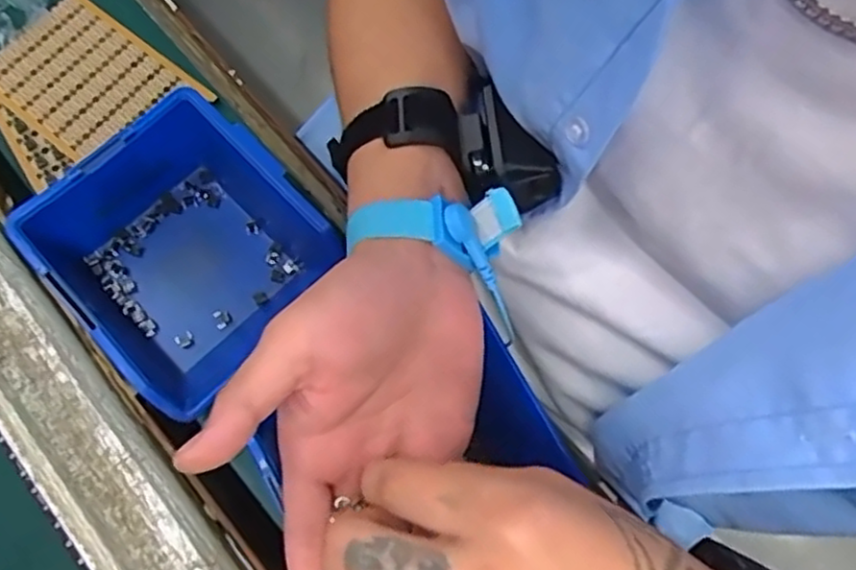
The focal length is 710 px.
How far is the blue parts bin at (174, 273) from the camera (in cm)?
38.0
